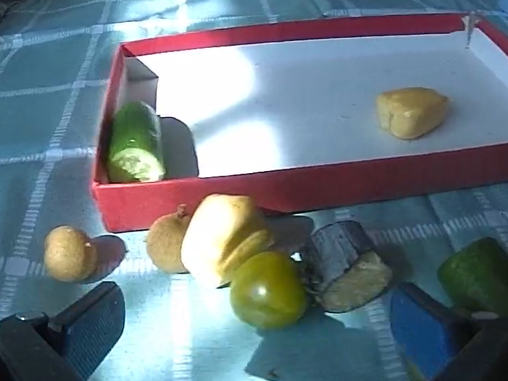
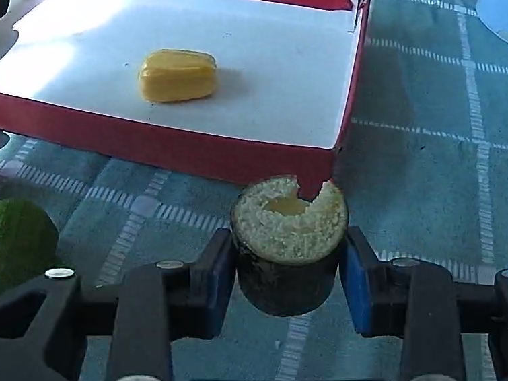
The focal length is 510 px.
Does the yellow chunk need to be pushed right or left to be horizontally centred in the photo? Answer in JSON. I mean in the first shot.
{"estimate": "left"}

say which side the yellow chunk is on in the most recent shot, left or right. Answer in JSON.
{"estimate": "left"}

